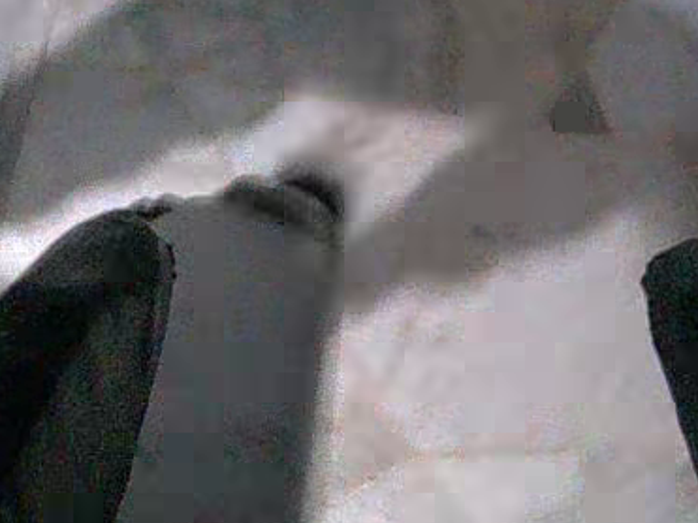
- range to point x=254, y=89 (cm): 60.3
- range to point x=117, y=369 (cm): 8.2
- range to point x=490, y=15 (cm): 60.5
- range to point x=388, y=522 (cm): 66.6
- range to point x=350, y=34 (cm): 60.1
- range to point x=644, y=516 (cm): 68.1
